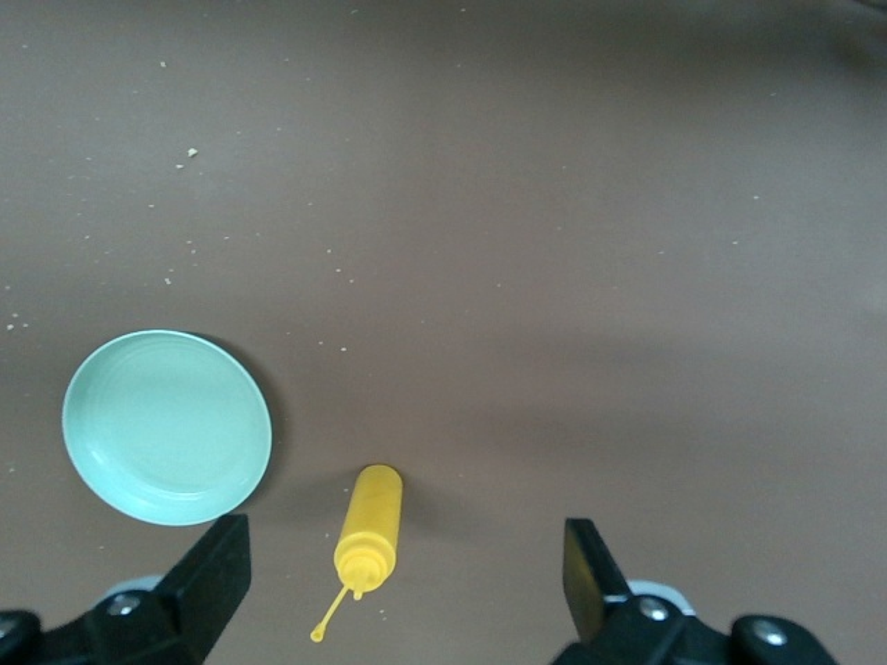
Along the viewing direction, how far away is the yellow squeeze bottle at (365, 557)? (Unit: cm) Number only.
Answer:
40
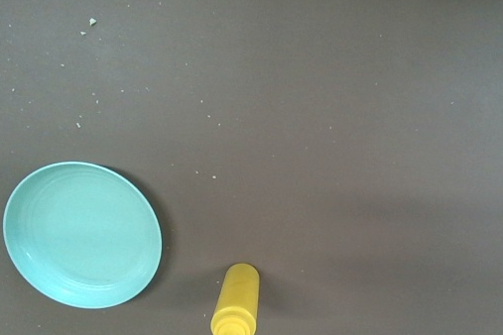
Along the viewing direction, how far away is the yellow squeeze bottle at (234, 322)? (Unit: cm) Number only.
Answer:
40
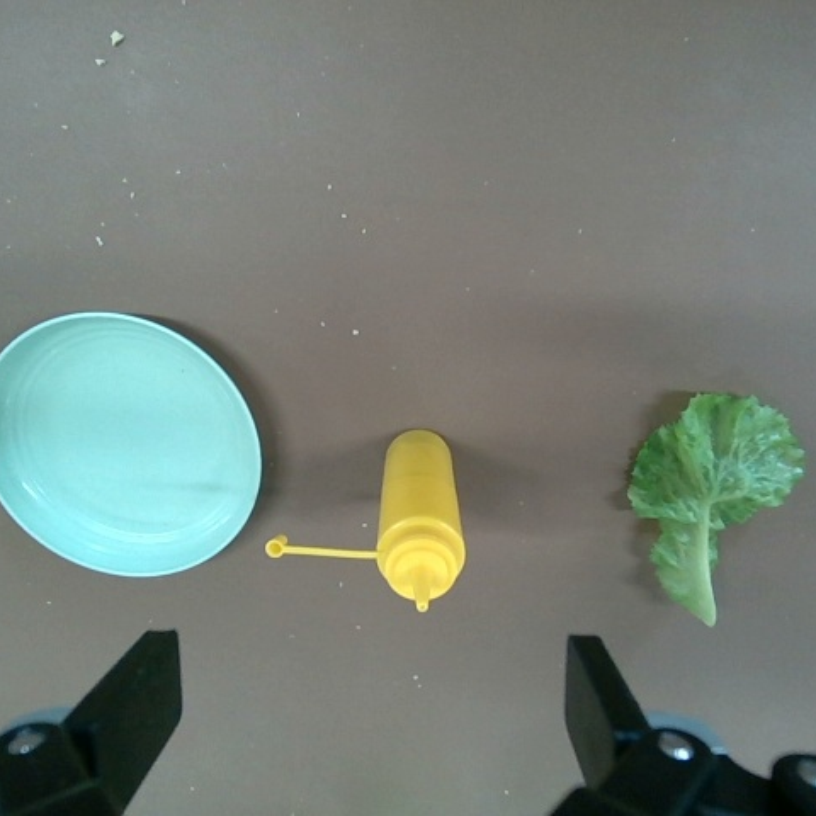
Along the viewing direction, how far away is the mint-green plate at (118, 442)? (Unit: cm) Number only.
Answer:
47
